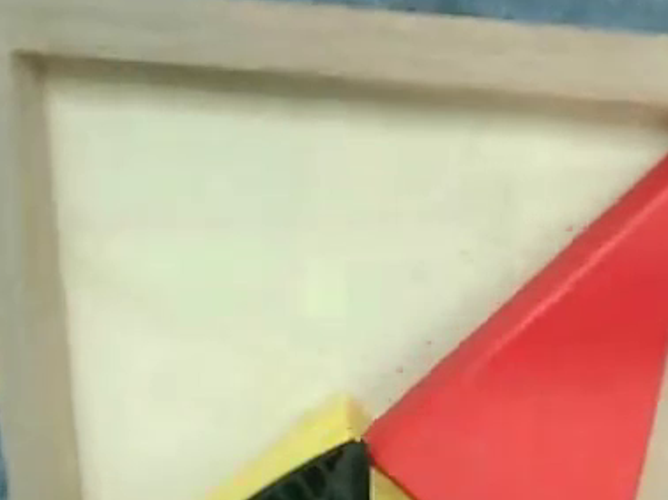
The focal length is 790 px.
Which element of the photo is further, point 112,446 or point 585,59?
point 112,446

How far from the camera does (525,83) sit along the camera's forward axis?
0.11 metres

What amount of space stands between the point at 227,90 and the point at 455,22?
36 mm

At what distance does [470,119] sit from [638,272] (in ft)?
0.11

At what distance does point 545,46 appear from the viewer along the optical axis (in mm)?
113

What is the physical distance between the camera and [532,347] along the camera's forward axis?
12.1 centimetres

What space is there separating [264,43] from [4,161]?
0.04 metres

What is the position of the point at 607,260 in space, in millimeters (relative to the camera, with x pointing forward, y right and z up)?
(116, 41, -1)

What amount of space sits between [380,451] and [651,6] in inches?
3.12

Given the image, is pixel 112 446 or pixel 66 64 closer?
pixel 66 64

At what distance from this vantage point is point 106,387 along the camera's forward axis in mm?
144

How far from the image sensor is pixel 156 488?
0.15 metres

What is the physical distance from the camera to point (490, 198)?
125mm

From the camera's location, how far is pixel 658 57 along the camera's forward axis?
11.1 cm

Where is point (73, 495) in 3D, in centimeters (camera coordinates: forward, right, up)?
(14.8, -4.7, -4.5)

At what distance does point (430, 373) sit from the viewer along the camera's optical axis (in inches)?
5.19

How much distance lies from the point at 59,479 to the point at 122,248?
0.04m

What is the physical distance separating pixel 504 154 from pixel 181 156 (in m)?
0.05

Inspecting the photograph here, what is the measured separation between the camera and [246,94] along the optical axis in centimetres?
12.5

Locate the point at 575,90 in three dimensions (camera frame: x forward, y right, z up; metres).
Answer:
(0.114, 0.035, 0.023)
